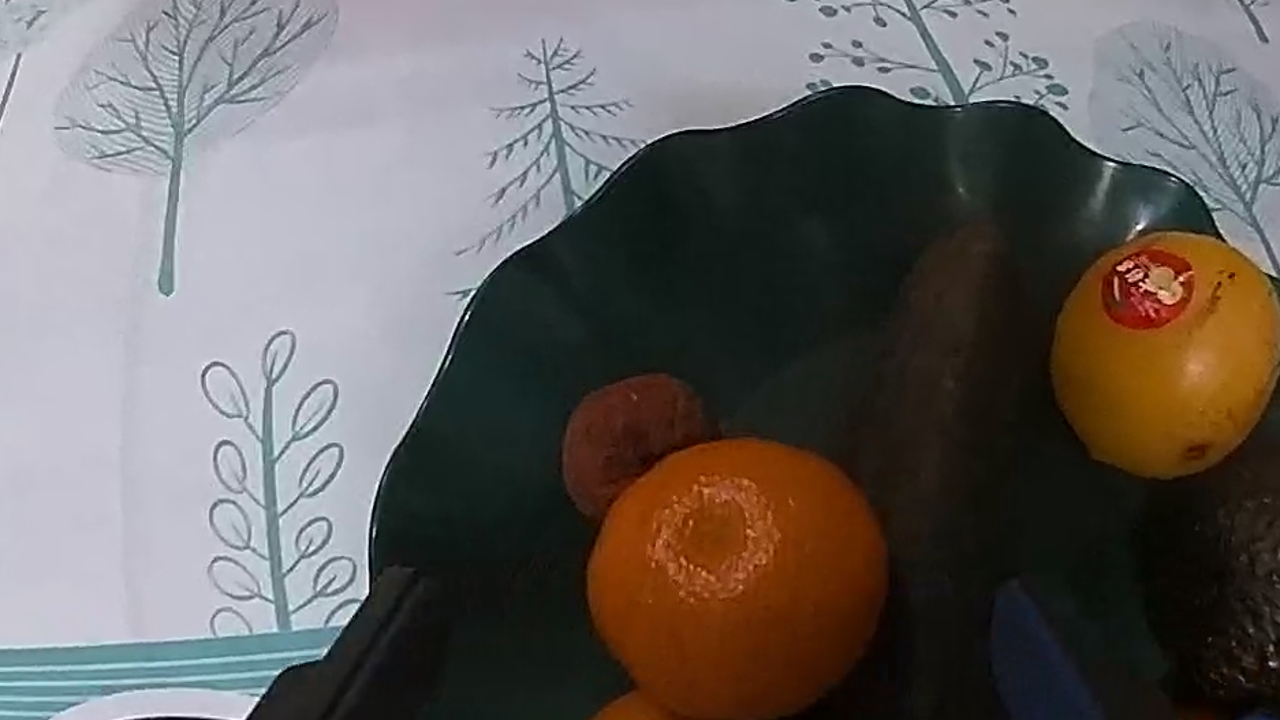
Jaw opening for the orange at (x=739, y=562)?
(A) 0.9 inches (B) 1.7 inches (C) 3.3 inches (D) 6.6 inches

B

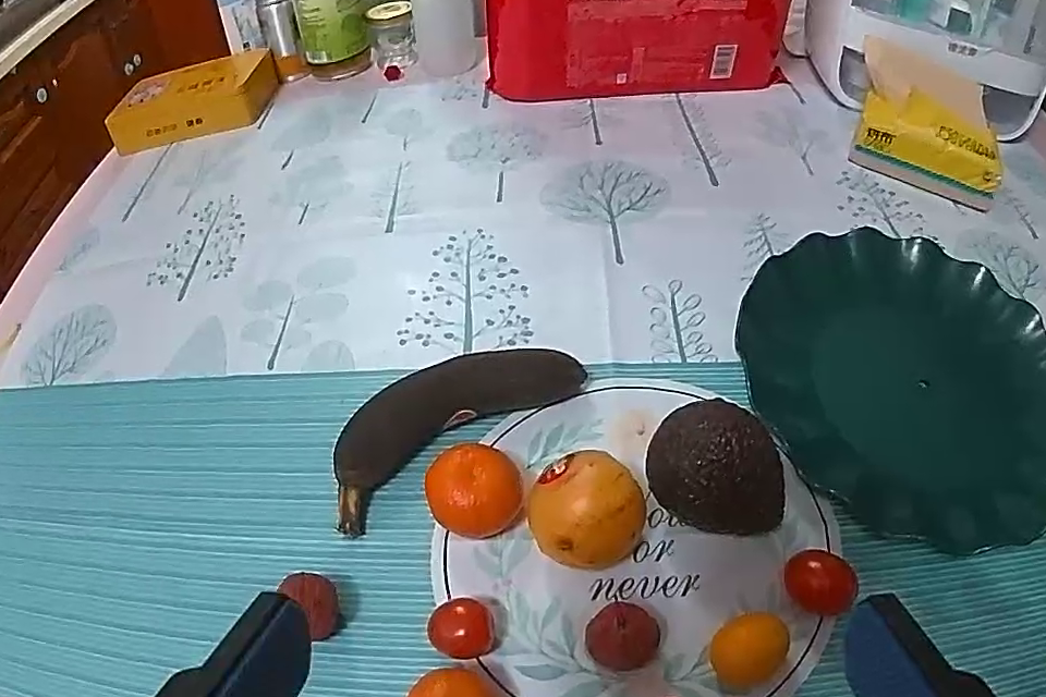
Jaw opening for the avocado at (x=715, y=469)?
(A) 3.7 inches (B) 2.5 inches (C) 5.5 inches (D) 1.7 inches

B

